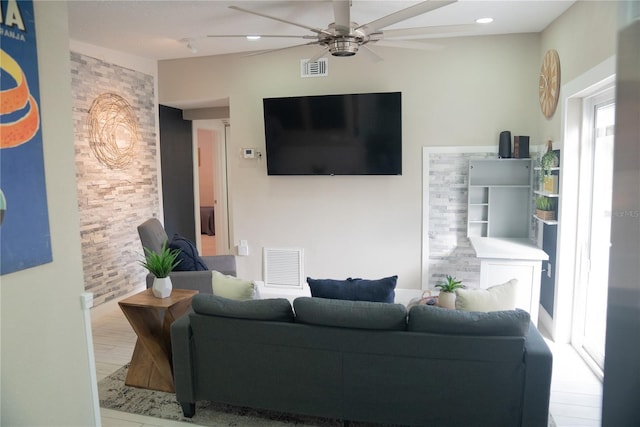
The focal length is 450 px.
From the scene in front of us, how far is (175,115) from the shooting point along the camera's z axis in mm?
6000

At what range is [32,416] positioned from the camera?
1892 millimetres

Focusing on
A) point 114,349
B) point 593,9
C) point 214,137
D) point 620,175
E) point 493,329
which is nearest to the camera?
point 620,175

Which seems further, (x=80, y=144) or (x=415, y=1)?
(x=80, y=144)

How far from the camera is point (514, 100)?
470 centimetres

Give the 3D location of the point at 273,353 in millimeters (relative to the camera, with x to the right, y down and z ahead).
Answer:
(-271, 816, 2615)

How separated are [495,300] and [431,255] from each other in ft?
8.09

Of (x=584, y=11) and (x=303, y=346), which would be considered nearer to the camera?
(x=303, y=346)

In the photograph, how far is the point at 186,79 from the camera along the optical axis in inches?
217

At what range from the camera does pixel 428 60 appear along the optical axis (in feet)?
15.8

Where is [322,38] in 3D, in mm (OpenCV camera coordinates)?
(18, -1242, 3184)

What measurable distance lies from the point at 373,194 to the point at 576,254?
6.90 ft

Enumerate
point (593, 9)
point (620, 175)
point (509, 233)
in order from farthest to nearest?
point (509, 233) > point (593, 9) > point (620, 175)

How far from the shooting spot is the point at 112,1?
11.5 ft

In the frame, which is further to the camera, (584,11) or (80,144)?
(80,144)

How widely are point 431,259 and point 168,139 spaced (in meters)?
3.65

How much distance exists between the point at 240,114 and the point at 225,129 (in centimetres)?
152

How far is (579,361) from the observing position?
3629 mm

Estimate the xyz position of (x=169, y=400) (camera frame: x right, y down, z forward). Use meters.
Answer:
(-1.03, 1.28, 3.08)

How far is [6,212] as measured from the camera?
1718mm

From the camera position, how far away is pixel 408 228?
16.6 ft

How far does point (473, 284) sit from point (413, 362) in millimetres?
2807

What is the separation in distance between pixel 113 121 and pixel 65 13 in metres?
3.05
